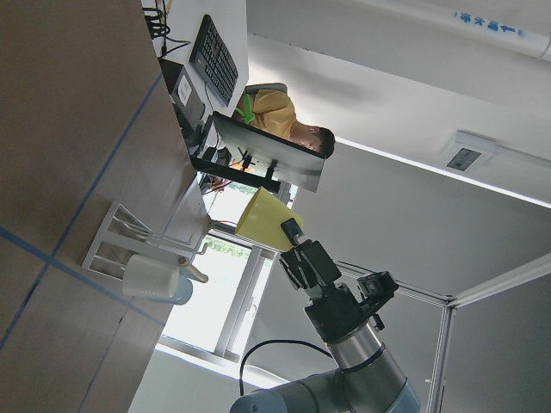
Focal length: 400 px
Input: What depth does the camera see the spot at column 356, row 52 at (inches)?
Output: ~89.5 inches
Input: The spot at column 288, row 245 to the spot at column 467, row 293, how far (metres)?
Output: ~0.899 metres
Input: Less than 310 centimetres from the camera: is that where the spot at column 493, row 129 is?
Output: yes
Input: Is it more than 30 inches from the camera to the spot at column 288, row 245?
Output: no
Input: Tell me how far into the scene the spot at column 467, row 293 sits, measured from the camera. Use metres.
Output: ~1.264 metres
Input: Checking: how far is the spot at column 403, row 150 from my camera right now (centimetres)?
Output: ~285.1 centimetres
